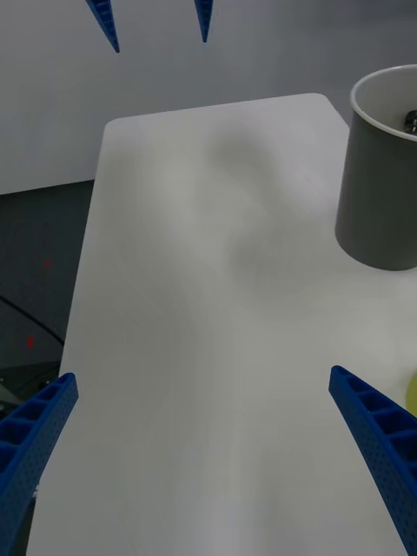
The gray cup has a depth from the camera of 18.7 in.
